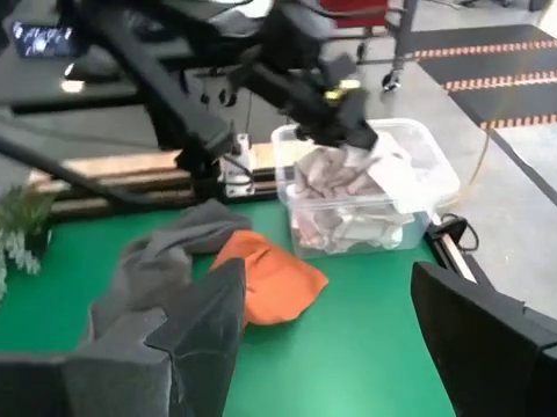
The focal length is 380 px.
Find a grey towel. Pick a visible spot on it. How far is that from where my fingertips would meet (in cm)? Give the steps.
Where the fingertips would meet: pixel (332, 274), depth ≈ 10.9 cm
Grey towel: pixel (156, 264), depth ≈ 47.6 cm
Ahead = object depth − fingertip depth = 47.6 − 10.9 = 36.7 cm
Right of the fingertips ≈ -18.9 cm
Down from the fingertips ≈ 5.1 cm
Total distance = √(ahead² + right² + down²) = √(36.7² + (-18.9)² + 5.1²) = 41.6 cm
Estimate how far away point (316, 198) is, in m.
0.524
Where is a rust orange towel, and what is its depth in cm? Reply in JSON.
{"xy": [287, 283], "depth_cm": 55.0}
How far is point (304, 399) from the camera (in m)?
0.461
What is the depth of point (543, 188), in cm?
200.5
